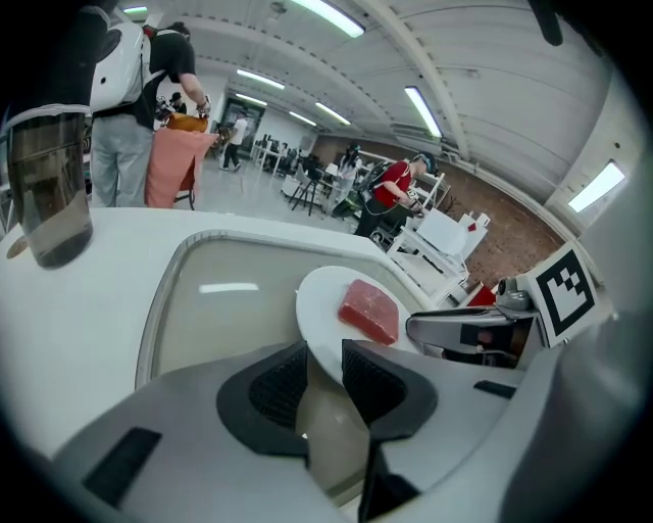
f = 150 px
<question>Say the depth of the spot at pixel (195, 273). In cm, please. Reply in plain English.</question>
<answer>Measured from the camera, the spot at pixel (195, 273) is 11.9 cm away.</answer>
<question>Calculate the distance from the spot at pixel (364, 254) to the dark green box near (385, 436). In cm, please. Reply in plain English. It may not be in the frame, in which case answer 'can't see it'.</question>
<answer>can't see it</answer>
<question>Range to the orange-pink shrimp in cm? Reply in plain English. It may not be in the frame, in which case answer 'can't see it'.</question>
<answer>can't see it</answer>
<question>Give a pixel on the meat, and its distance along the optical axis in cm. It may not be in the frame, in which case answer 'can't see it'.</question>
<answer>(368, 311), 14.5 cm</answer>
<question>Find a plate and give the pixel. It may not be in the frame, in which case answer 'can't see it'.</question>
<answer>(324, 305)</answer>
